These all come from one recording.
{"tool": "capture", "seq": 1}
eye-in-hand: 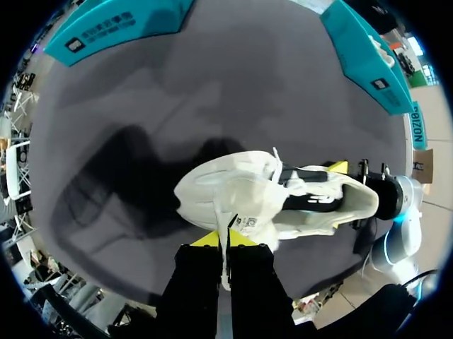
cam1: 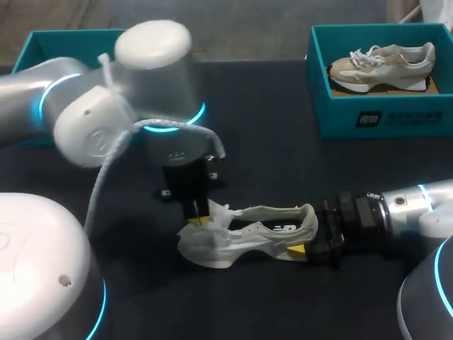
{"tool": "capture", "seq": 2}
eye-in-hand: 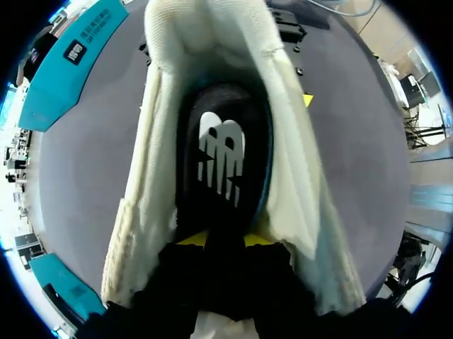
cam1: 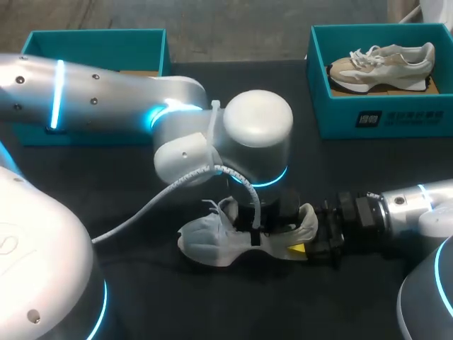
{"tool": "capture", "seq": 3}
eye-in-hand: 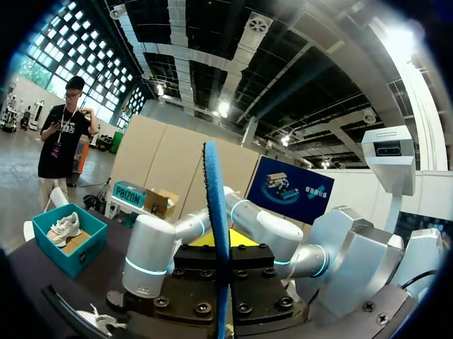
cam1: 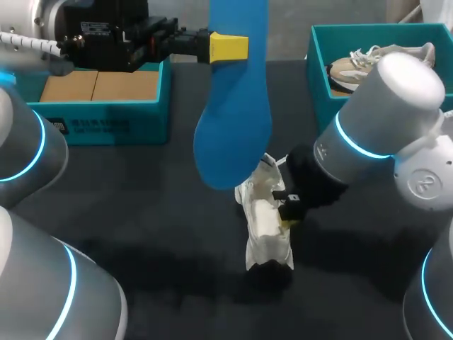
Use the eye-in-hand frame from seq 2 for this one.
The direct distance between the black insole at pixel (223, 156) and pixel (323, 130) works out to 4.4 inches.
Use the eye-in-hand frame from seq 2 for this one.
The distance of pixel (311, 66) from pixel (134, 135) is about 9.1 inches.
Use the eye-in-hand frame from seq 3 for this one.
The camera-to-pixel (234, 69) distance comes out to 171.4 inches.
